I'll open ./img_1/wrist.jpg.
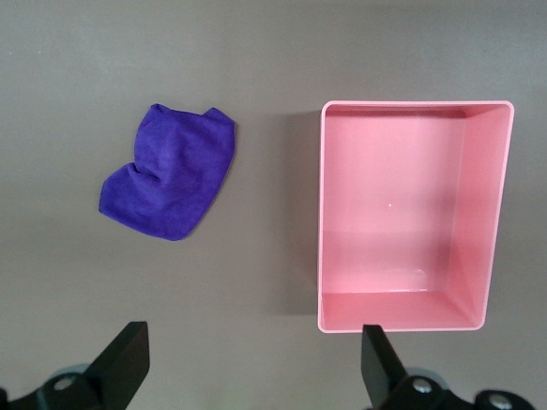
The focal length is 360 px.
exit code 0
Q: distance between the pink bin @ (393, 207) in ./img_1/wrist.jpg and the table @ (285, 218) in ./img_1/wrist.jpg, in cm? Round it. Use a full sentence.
The table @ (285, 218) in ./img_1/wrist.jpg lies at a distance from the pink bin @ (393, 207) in ./img_1/wrist.jpg of about 17 centimeters.

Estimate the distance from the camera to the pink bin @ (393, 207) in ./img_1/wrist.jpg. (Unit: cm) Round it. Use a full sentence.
The pink bin @ (393, 207) in ./img_1/wrist.jpg appears at a camera distance of 57 centimeters.

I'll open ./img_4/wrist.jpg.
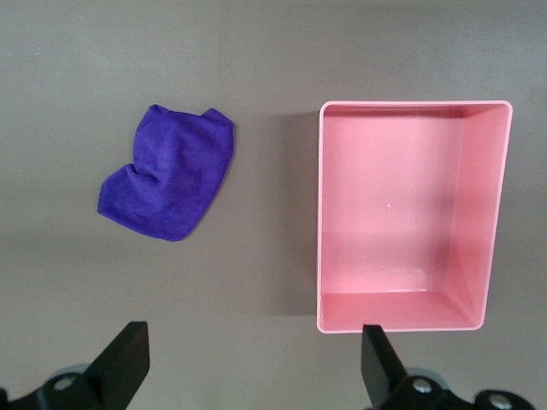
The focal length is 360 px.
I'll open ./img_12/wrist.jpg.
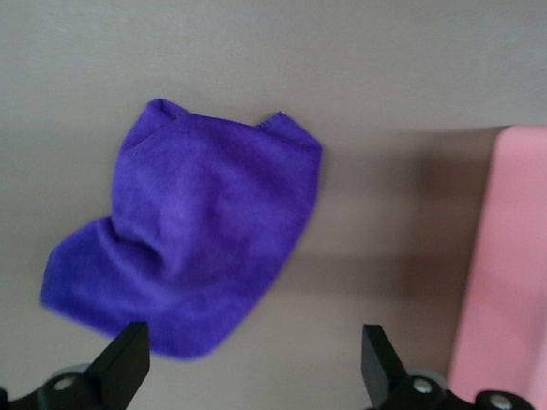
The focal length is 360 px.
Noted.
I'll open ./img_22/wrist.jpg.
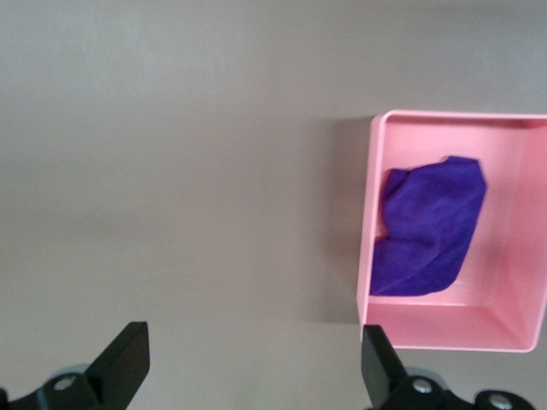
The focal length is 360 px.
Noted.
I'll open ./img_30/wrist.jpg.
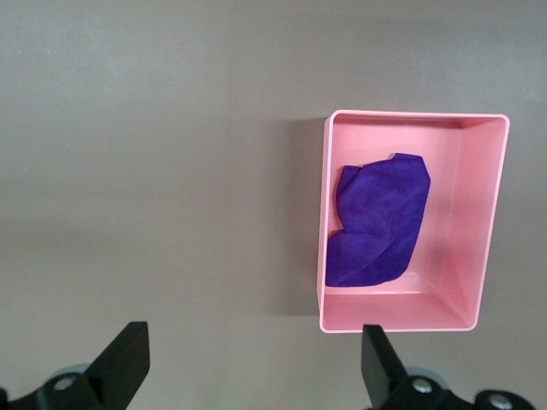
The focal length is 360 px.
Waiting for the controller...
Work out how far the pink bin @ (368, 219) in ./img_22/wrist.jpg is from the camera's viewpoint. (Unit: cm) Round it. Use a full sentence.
Relative to the camera, the pink bin @ (368, 219) in ./img_22/wrist.jpg sits at a depth of 50 centimeters.

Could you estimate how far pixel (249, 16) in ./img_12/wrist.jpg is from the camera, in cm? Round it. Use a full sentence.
The camera is separated from pixel (249, 16) in ./img_12/wrist.jpg by 24 centimeters.

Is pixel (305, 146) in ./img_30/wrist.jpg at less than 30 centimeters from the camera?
no

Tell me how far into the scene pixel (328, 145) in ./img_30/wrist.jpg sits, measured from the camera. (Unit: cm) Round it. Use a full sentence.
The picture puts pixel (328, 145) in ./img_30/wrist.jpg at a depth of 47 centimeters.

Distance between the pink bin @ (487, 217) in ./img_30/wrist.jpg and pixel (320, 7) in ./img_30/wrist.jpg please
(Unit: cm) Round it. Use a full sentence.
The vector from the pink bin @ (487, 217) in ./img_30/wrist.jpg to pixel (320, 7) in ./img_30/wrist.jpg has a length of 39 centimeters.

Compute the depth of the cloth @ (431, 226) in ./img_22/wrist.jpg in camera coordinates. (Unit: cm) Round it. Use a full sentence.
The cloth @ (431, 226) in ./img_22/wrist.jpg sits 52 centimeters from the camera.

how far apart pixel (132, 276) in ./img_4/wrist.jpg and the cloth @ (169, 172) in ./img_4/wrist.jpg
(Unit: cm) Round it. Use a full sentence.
The distance of pixel (132, 276) in ./img_4/wrist.jpg from the cloth @ (169, 172) in ./img_4/wrist.jpg is about 20 centimeters.

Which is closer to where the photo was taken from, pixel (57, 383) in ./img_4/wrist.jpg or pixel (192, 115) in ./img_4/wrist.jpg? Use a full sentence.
Out of pixel (57, 383) in ./img_4/wrist.jpg and pixel (192, 115) in ./img_4/wrist.jpg, closest to the camera is pixel (57, 383) in ./img_4/wrist.jpg.

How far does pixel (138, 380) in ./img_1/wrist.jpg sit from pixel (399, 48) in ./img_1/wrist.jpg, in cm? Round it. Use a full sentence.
A straight line from pixel (399, 48) in ./img_1/wrist.jpg to pixel (138, 380) in ./img_1/wrist.jpg would be 53 centimeters long.

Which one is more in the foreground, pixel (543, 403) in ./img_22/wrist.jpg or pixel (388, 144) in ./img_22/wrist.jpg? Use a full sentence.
In the comparison between pixel (543, 403) in ./img_22/wrist.jpg and pixel (388, 144) in ./img_22/wrist.jpg, the closer to the camera is pixel (388, 144) in ./img_22/wrist.jpg.

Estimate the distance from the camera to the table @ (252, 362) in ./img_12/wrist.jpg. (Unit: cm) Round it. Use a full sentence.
Judging by eye, the table @ (252, 362) in ./img_12/wrist.jpg is 32 centimeters from the camera.

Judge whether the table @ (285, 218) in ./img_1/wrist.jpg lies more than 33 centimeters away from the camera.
yes

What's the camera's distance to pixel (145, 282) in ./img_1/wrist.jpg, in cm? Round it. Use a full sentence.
Pixel (145, 282) in ./img_1/wrist.jpg lies at roughly 61 centimeters from the camera.

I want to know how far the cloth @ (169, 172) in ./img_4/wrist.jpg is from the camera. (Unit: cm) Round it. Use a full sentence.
The camera's distance to the cloth @ (169, 172) in ./img_4/wrist.jpg comes out to 53 centimeters.

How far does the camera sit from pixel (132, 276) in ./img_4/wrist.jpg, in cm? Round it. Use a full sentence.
The distance between the lens and pixel (132, 276) in ./img_4/wrist.jpg is 61 centimeters.

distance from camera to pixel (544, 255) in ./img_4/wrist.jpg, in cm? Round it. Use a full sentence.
The distance from the camera to pixel (544, 255) in ./img_4/wrist.jpg is 59 centimeters.

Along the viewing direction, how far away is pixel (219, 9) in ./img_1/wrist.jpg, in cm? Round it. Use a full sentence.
Relative to the camera, pixel (219, 9) in ./img_1/wrist.jpg sits at a depth of 51 centimeters.

